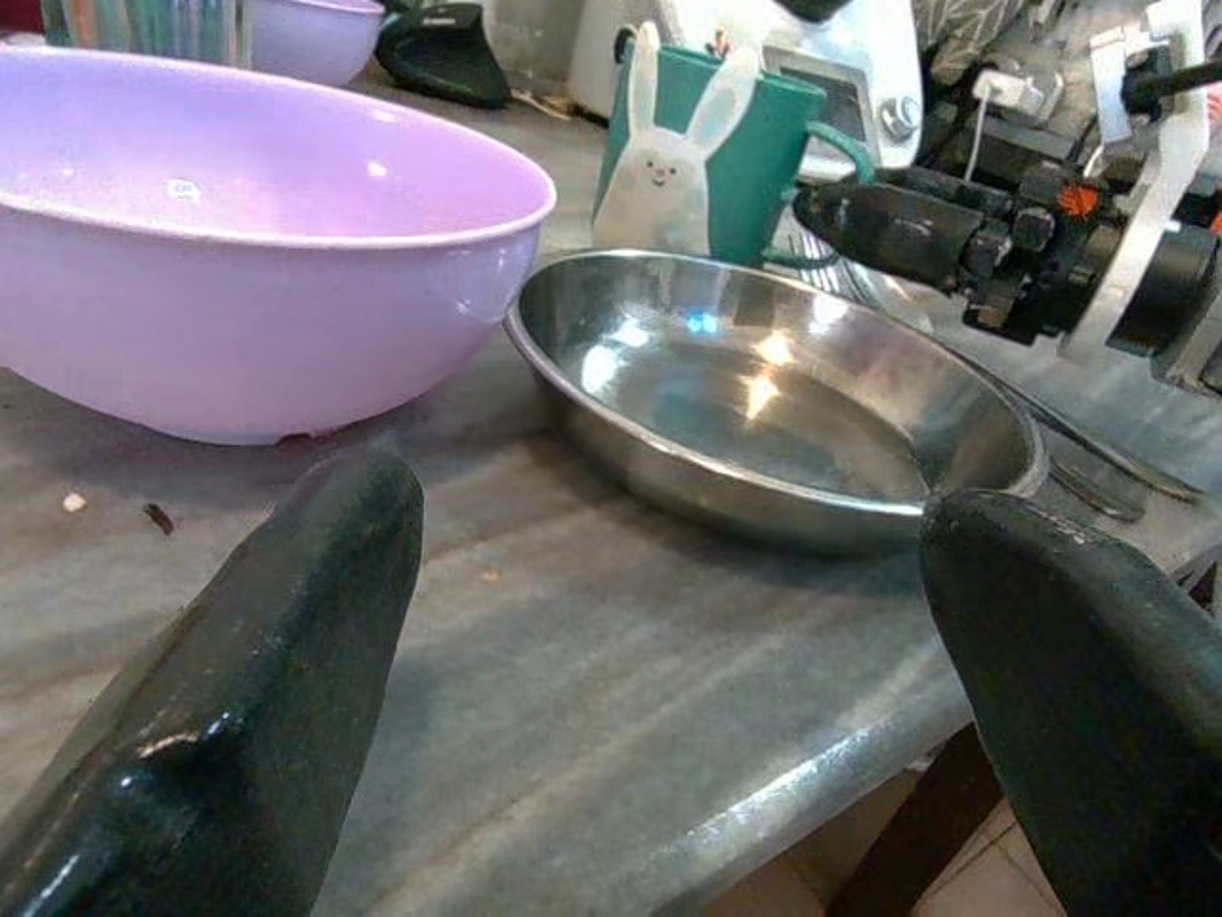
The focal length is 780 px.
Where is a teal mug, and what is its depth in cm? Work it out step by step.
Location: (711, 134)
Opposite edges: (719, 259), (759, 60)
Size in pixels = √((759 - 719)² + (259 - 60)²) = 203 px
Real size ≈ 7.0 cm
Distance = focal length × real size / size in pixels = 780 × 7.0 / 203 = 26.9 cm
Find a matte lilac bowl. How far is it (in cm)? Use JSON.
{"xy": [249, 256], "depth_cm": 12.4}
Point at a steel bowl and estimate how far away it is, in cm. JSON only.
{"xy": [760, 405], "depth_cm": 25.4}
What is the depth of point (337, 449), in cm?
18.1
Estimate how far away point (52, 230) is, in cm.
11.8
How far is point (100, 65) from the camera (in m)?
0.20
